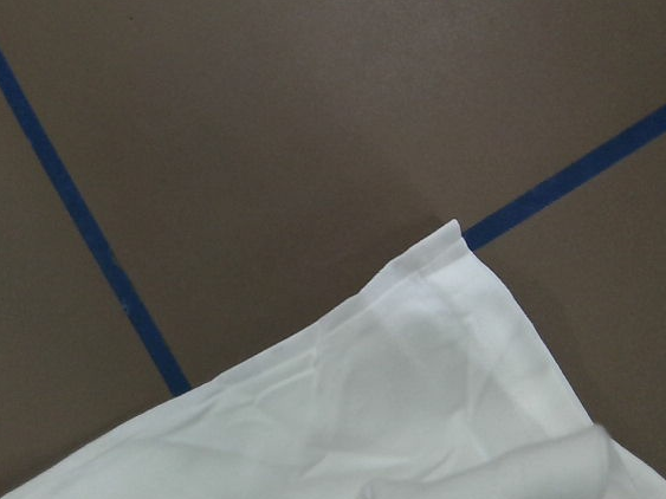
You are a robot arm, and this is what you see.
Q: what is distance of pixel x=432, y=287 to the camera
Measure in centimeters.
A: About 23.5 cm
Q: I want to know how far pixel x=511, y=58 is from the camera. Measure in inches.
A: About 9.4 in
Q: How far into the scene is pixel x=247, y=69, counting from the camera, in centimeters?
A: About 26.0 cm
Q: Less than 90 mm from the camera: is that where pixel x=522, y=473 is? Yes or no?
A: No
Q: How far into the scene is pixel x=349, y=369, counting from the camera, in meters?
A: About 0.236 m
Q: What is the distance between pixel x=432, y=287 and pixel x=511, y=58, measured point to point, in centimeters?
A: About 10.7 cm
